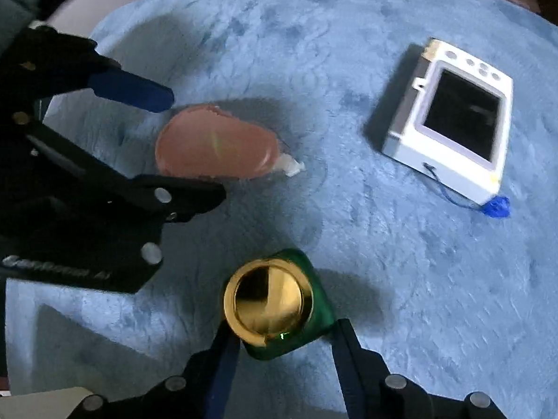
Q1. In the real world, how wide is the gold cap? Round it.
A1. About 1 inch

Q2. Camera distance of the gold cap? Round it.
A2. About 4 inches

